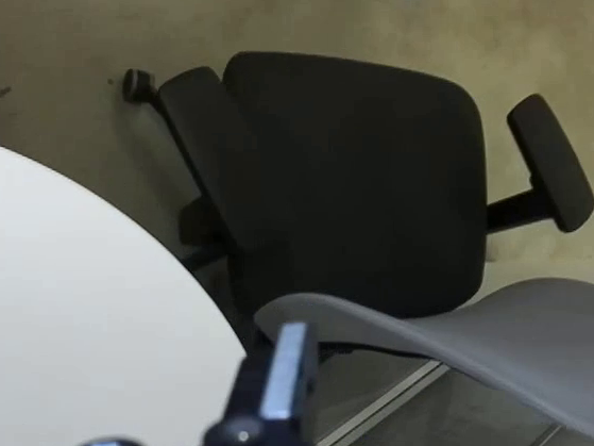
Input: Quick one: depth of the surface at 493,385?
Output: Approx. 0.75 m
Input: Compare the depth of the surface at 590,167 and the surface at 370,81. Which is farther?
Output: The surface at 590,167
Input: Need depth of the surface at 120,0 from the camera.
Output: Approx. 1.59 m
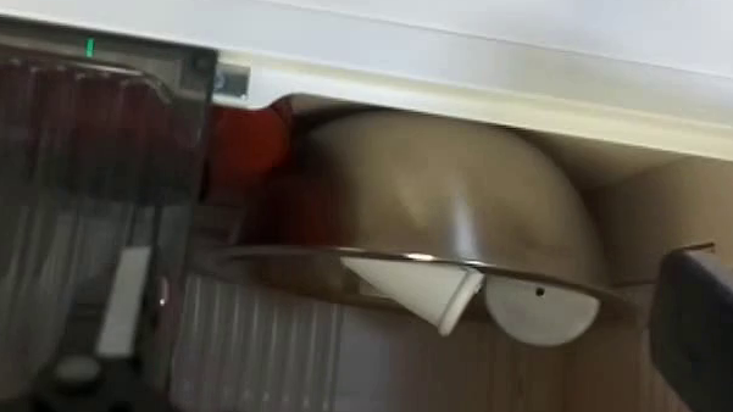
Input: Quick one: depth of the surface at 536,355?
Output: Approx. 0.51 m
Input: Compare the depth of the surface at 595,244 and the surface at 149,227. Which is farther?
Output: The surface at 595,244
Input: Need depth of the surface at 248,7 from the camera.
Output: Approx. 0.23 m
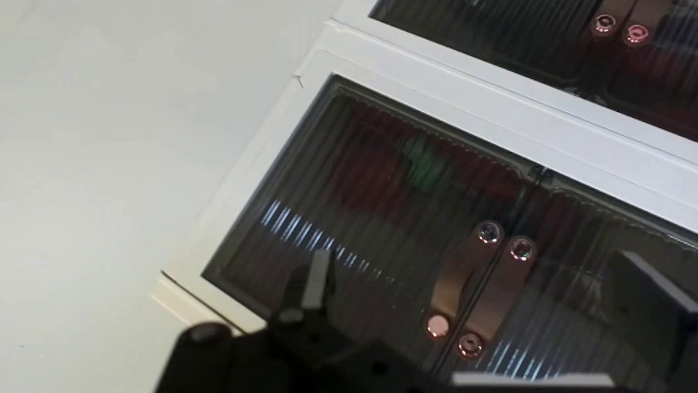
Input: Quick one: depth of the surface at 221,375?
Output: Approx. 0.10 m
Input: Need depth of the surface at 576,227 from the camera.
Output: Approx. 0.33 m
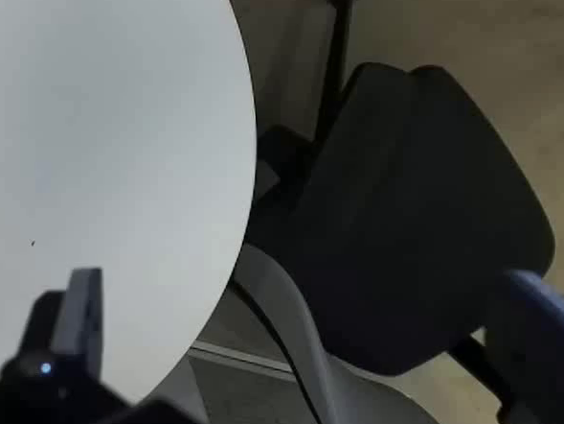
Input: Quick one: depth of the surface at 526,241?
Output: Approx. 1.34 m
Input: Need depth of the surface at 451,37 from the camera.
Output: Approx. 1.66 m
